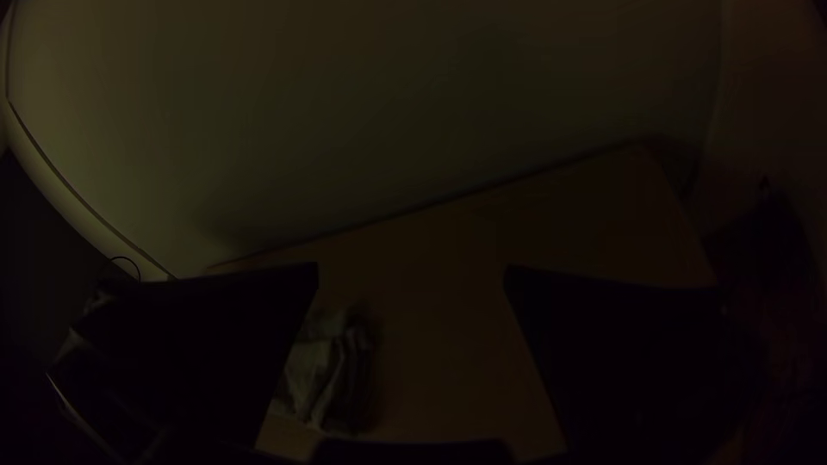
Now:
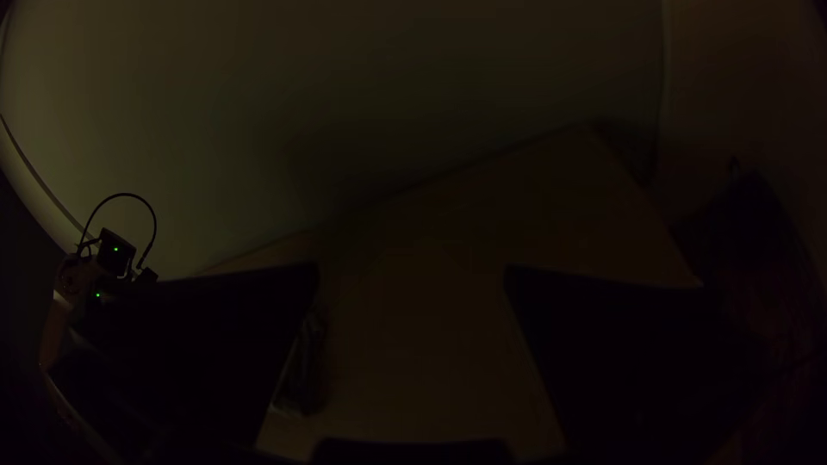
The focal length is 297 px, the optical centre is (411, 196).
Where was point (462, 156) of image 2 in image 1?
[514, 166]
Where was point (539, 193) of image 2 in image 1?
[596, 218]
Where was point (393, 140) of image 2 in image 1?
[443, 146]
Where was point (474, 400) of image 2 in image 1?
[515, 431]
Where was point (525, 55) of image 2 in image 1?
[591, 66]
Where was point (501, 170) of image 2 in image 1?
[556, 187]
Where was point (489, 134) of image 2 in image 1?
[545, 145]
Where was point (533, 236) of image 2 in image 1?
[588, 266]
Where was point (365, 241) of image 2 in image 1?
[408, 253]
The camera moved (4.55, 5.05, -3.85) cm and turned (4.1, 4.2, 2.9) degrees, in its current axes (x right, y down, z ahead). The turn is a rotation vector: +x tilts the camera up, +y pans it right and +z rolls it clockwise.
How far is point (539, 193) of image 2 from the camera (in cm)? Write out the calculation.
Same point in image 1: (596, 218)
Lens distortion: too large to triangulate
Estimated depth ≈ 42.0 cm
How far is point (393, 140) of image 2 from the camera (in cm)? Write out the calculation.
Same point in image 1: (443, 146)
Lens distortion: small
Without the rotation = (443, 146) rotated by (-4.1, -4.2, -2.9) degrees = (419, 167)
Shift in y = 167 − 140 = 27 px
Pixels from centre = 167 − 196 = -29 px
Depth = (focal length × move down − pixels from centre × move ahead) / shift = (297 × 5.05 − (-29) × (-3.85)) / 27 = (1499.85 − 111.65) / 27 = 1388.2 / 27 = 51.4 cm
